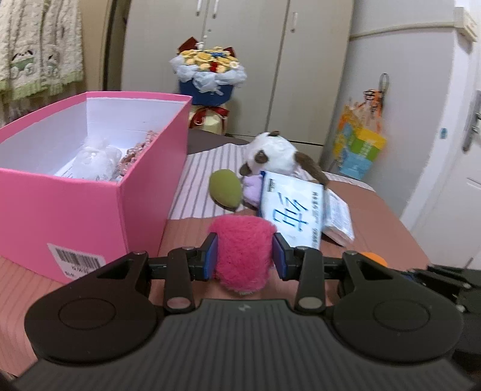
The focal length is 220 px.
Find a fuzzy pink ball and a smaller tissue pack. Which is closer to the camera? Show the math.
Fuzzy pink ball: at (244, 250), depth ≈ 14.1 cm
Smaller tissue pack: at (291, 202), depth ≈ 24.5 cm
Comparison: 14.1 < 24.5
Closer: fuzzy pink ball
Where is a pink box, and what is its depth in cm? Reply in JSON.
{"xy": [62, 227], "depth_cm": 9.7}
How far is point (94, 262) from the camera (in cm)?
11.3
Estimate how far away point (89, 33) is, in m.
0.70
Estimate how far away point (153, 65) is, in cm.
80.9
